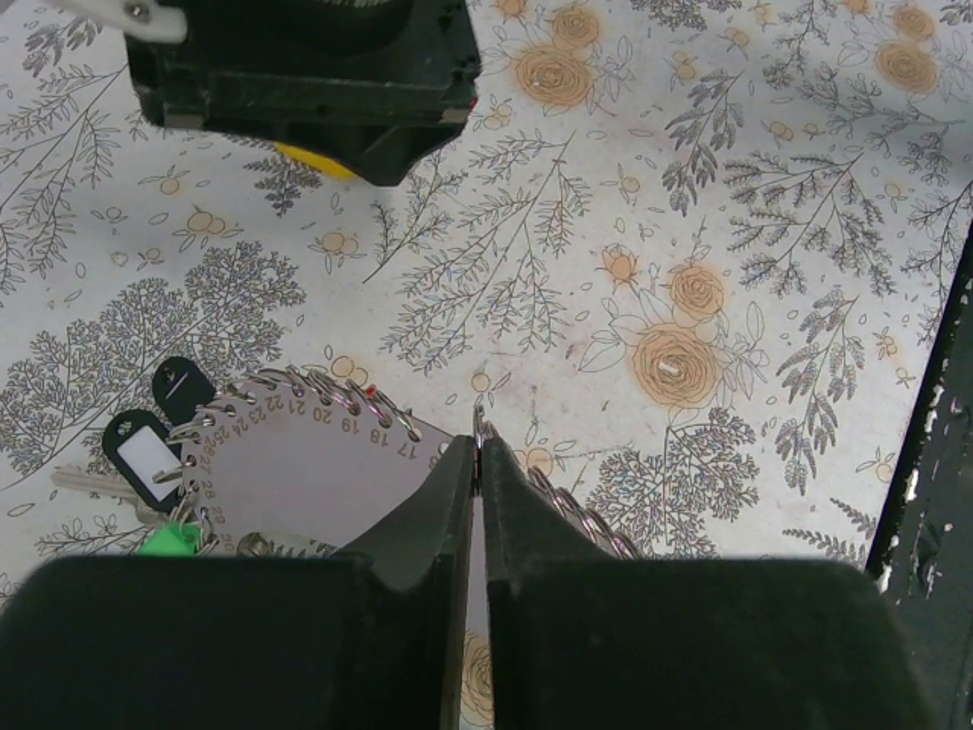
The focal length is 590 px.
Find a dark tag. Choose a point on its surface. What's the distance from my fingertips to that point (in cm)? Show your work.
Where the fingertips would meet: at (475, 446), depth ≈ 14.9 cm
Dark tag: at (143, 455), depth ≈ 22.4 cm
Ahead = object depth - fingertip depth = 22.4 - 14.9 = 7.5 cm
Right of the fingertips ≈ -12.9 cm
Down from the fingertips ≈ 1.3 cm
Distance = sqrt(ahead^2 + right^2 + down^2) = sqrt(7.5^2 + (-12.9)^2 + 1.3^2) = 15.0 cm
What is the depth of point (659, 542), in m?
0.238
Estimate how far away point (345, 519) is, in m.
0.187
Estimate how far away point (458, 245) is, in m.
0.274
